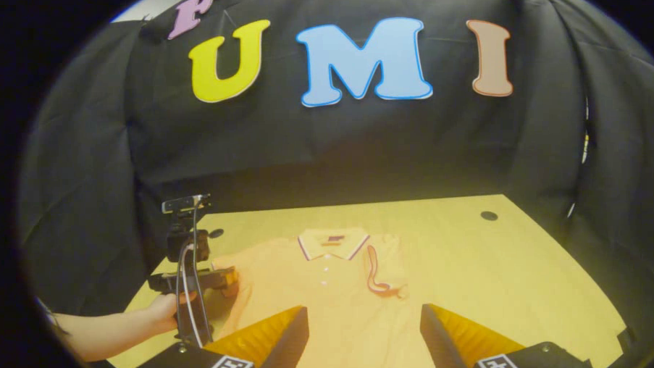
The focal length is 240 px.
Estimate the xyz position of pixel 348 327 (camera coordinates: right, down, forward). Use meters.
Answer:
(0.026, 0.258, 0.301)

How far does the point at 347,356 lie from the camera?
24.9cm

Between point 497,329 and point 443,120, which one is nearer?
point 497,329

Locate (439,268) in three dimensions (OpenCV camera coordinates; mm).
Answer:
(226, 191, 398)

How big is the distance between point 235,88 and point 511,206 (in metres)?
0.955

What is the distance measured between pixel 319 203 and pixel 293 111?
331mm

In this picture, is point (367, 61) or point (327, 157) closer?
point (367, 61)

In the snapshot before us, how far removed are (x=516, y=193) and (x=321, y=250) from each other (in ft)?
2.221

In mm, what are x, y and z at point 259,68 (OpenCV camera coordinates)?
(-207, -383, 575)

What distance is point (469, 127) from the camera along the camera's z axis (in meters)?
0.560

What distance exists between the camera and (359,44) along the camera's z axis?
511 millimetres

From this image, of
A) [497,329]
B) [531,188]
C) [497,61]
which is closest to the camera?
[497,329]

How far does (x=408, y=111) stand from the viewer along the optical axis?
1.862ft

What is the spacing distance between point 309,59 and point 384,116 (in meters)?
0.277

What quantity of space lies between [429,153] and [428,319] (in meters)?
0.592

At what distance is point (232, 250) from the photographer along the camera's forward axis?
55.7 centimetres

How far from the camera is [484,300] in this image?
288 mm

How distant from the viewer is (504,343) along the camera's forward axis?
0.060m

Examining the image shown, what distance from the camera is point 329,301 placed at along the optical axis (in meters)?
0.362

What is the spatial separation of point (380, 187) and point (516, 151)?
0.478 meters

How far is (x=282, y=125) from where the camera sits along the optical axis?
2.084ft

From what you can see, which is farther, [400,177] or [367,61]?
[400,177]

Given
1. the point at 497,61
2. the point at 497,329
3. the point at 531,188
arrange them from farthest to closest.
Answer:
the point at 531,188 > the point at 497,61 > the point at 497,329
